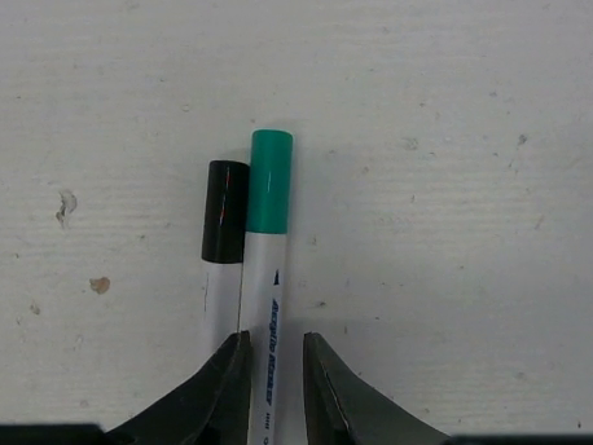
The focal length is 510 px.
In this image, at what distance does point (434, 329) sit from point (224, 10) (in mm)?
118

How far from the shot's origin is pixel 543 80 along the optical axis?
158 millimetres

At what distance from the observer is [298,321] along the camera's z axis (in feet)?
0.527

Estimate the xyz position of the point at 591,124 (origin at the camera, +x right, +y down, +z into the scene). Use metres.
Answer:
(0.089, -0.029, 0.158)

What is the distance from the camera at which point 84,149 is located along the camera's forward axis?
162 millimetres

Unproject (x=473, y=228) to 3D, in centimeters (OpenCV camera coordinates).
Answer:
(5.4, 0.2, 15.9)

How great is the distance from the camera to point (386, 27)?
15.9 centimetres

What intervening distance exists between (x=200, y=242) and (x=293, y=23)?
0.240 feet

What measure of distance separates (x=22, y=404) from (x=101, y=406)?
0.028 m

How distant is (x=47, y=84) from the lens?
0.531ft

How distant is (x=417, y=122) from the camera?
0.159 metres

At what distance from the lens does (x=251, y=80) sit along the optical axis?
0.160 metres

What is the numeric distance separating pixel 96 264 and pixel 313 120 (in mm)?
83

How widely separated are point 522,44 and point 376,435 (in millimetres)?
132

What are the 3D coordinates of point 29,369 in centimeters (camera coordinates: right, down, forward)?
(-9.0, 4.9, 16.3)

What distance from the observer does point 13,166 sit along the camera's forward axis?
0.163m

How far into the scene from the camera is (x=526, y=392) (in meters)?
0.159

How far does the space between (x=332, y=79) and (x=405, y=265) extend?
0.062 meters
